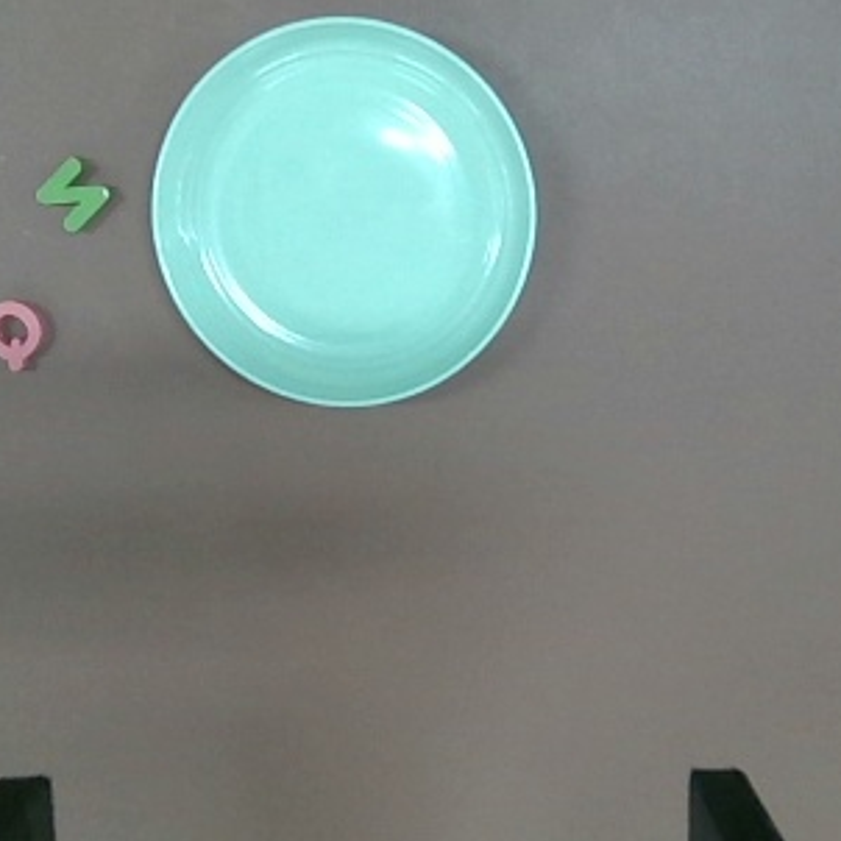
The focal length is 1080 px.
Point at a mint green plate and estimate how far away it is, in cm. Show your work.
Pixel: (341, 187)
Endpoints: (343, 20), (343, 405)
Size in pixels = 405 - 20 = 385 px
True size ≈ 19.7 cm
Depth = focal length * true size / size in pixels = 1080 * 19.7 / 385 = 55.3 cm
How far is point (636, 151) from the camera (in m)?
0.57
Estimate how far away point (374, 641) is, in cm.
62.6
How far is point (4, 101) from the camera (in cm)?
57.3
